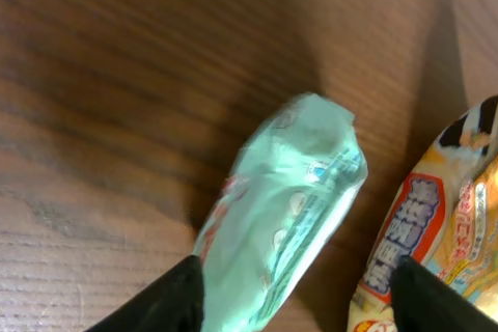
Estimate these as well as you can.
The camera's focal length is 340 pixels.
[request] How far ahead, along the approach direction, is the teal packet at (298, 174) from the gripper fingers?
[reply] 4 cm
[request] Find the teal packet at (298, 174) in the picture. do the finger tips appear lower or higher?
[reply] lower
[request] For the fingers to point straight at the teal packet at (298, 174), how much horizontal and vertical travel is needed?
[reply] right 0 cm and up 1 cm
